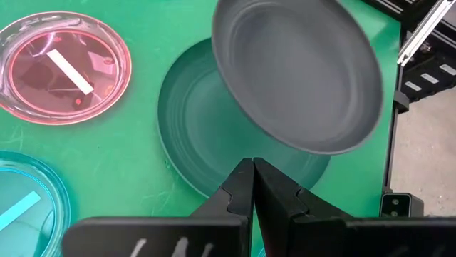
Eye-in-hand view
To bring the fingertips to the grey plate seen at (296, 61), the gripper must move 2.6 inches right, 1.6 inches up and 7.1 inches forward.
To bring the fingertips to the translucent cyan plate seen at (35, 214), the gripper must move 9.0 inches left, 4.7 inches down and 4.3 inches forward.
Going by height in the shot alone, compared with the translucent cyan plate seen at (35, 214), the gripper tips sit higher.
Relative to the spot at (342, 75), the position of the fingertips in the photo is lower.
